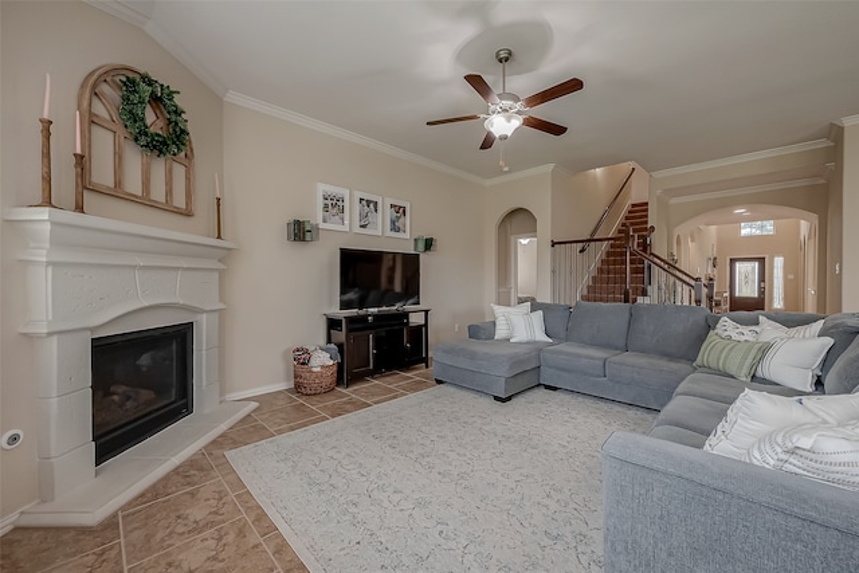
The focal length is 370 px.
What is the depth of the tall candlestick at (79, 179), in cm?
204.9
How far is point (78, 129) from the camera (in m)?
2.021
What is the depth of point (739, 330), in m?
2.984
